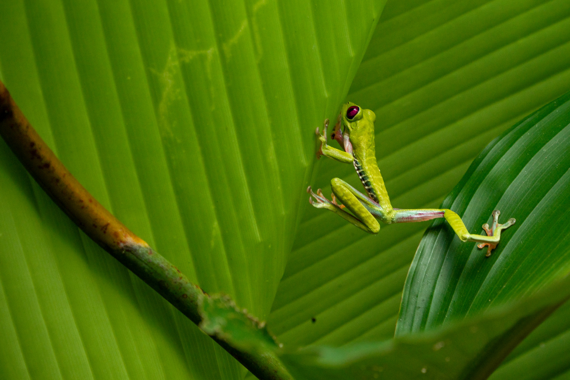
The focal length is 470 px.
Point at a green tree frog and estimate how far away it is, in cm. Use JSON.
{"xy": [375, 184], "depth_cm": 19.5}
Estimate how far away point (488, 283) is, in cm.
13.5
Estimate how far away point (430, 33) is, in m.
0.18
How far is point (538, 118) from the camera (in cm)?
14.7
